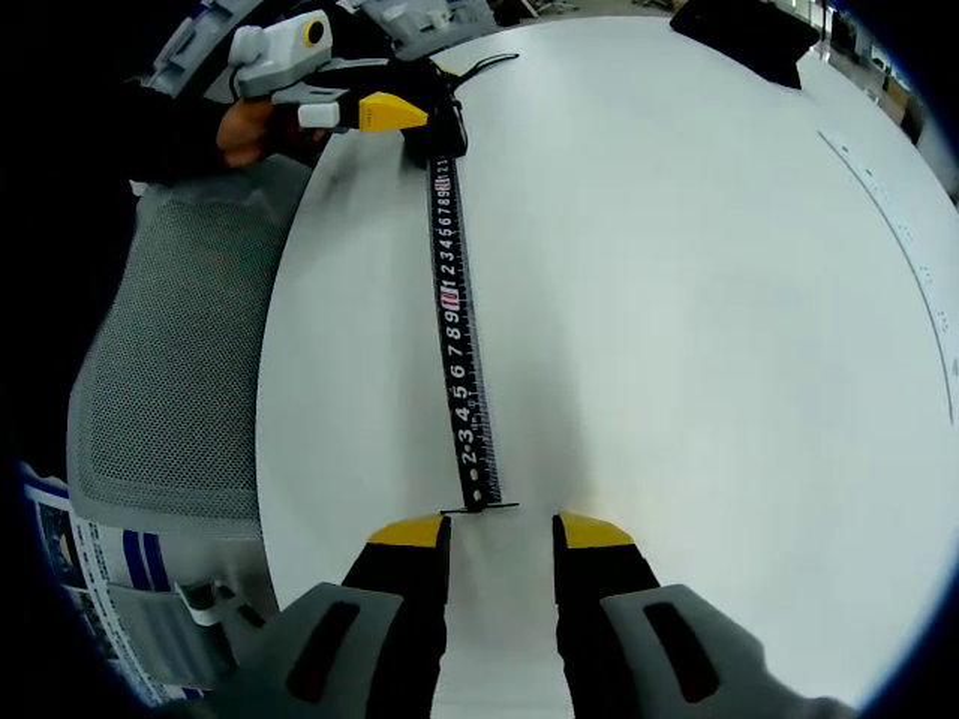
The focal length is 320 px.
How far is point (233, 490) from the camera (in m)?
0.185
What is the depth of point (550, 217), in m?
0.169
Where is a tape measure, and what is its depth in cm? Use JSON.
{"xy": [468, 403], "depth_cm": 14.6}
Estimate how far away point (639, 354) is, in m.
0.136
